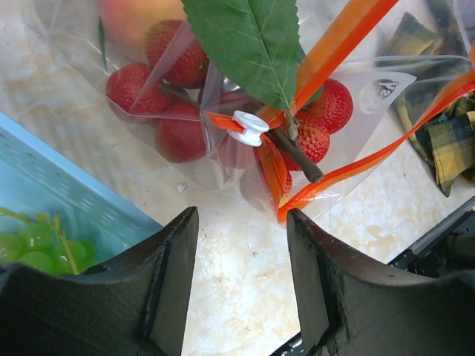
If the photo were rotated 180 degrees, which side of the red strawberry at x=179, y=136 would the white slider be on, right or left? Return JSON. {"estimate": "left"}
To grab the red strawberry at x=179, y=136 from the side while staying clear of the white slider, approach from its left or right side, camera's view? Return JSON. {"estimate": "left"}
